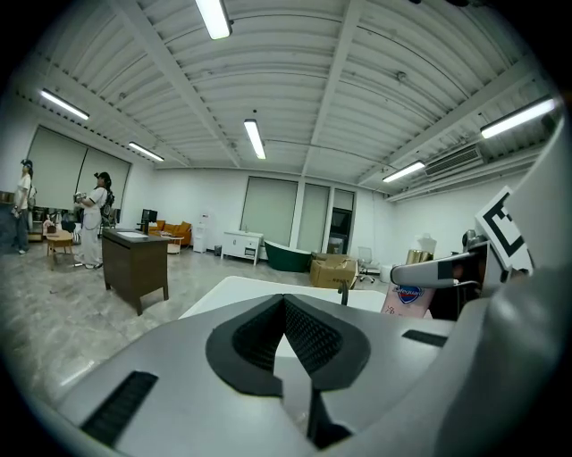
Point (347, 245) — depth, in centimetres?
about 404.8 centimetres
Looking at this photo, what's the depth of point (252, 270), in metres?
about 3.040 metres
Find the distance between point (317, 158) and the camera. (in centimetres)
about 302.6 centimetres
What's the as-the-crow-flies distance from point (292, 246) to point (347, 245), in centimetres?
about 176.3 centimetres
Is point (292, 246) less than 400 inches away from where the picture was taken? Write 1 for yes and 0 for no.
1
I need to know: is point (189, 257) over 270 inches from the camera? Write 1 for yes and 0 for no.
0
